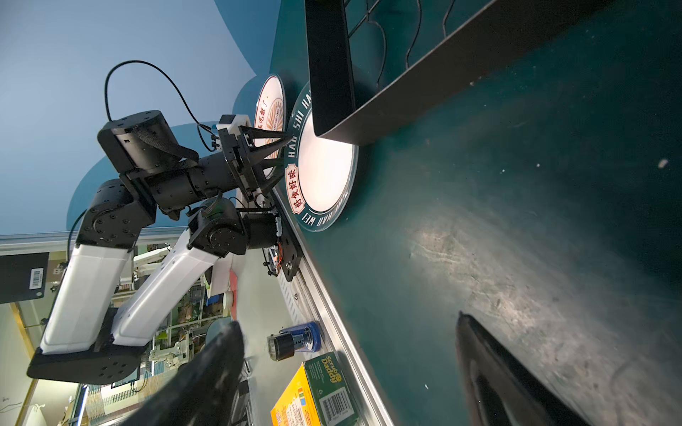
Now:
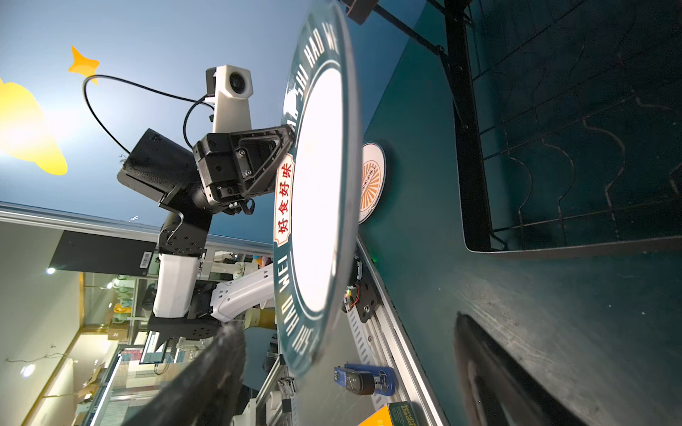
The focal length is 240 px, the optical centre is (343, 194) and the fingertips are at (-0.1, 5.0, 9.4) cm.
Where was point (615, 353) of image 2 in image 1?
[512, 228]
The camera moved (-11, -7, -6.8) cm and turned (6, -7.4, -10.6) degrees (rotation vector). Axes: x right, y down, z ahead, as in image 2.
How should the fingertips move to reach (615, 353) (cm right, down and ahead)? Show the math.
Same point in image 1: (512, 228)
Lens distortion: small
Corrected for the turn = (512, 228) rotated by (-6, 7.4, 10.6) degrees = (556, 298)
Shift in x = 556 - 615 = -59 px
Pixels from centre = 556 - 343 = 213 px
Depth = (focal length * move right - pixels from centre * move ahead) / shift = (240 * (-11) - 213 * (-6.8)) / (-59) = (-2640 - (-1448.4)) / (-59) = -1191.6 / (-59) = 20.2 cm
Right of the camera ≈ 22.9 cm
Down from the camera ≈ 12.6 cm
From the fingertips = (right, down, depth) - fingertips = (22.9, 12.6, 20.2) - (-0.1, 5.0, 9.4) = (23.0, 7.6, 10.8) cm
Between the fingers? no
